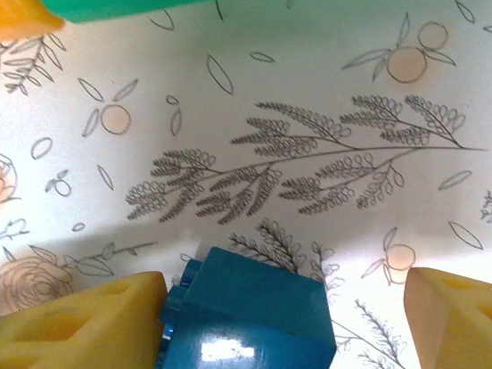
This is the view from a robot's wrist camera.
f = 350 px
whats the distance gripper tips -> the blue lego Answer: It measures 0.6 inches.
